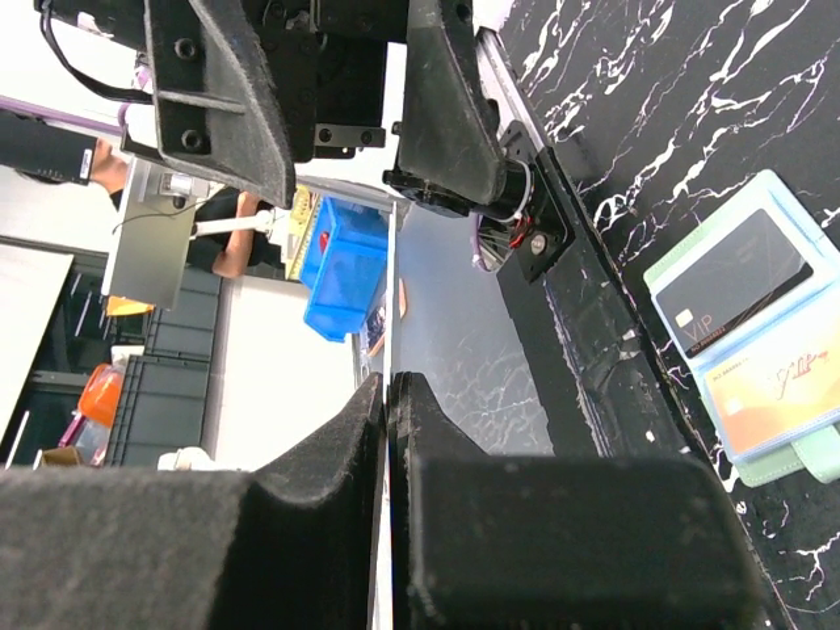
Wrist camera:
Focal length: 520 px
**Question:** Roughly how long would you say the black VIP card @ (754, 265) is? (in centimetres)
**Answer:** Approx. 8.3 cm

